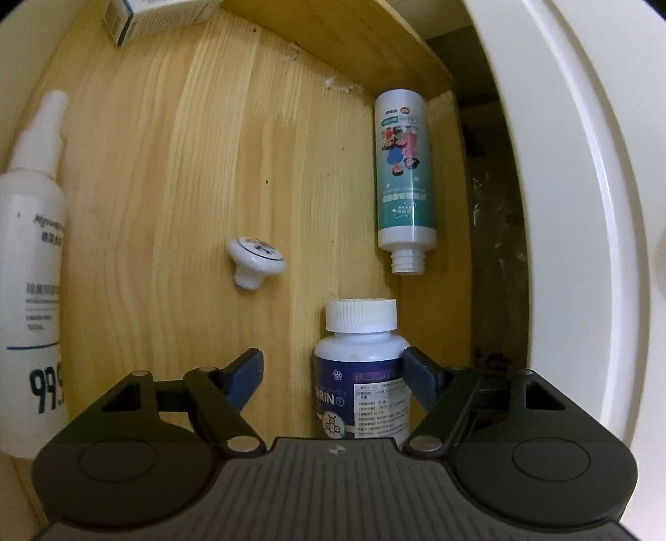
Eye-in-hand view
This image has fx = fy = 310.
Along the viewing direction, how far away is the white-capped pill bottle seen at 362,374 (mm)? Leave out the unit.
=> 147
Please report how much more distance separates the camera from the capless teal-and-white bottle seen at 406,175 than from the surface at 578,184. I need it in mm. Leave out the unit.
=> 103
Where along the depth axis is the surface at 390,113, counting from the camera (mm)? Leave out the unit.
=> 199
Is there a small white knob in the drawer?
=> Yes, there is.
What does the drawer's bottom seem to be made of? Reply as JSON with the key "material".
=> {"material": "wood"}
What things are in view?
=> Spray bottle, white knob, pill bottle, teal-and-white bottle, part of a box, wooden drawer, black gripper
